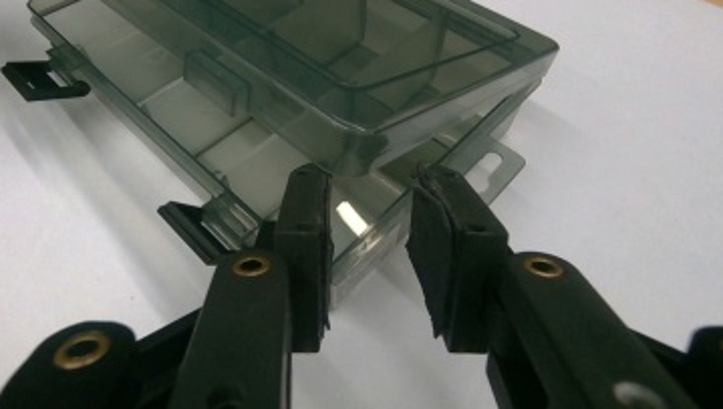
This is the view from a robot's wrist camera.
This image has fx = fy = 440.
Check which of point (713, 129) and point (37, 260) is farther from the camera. That would be point (713, 129).
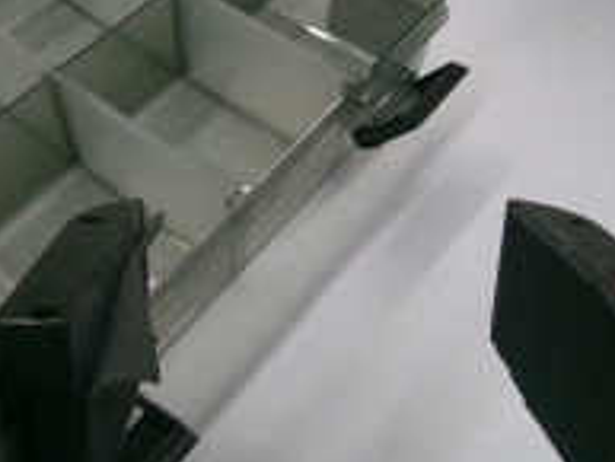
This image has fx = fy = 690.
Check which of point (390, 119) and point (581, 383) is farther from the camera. That would be point (390, 119).
